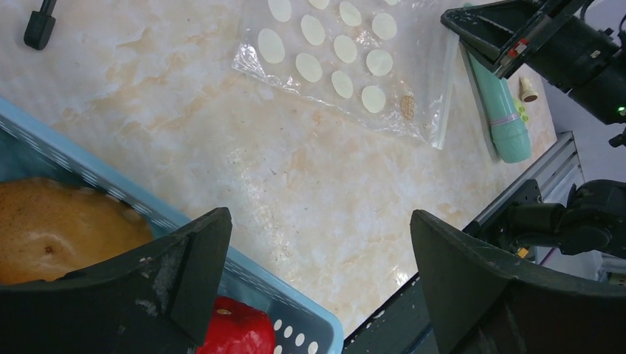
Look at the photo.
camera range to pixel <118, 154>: 21.8 cm
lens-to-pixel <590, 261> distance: 65.4 cm
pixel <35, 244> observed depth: 14.4 cm
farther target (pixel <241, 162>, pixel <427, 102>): pixel <427, 102>
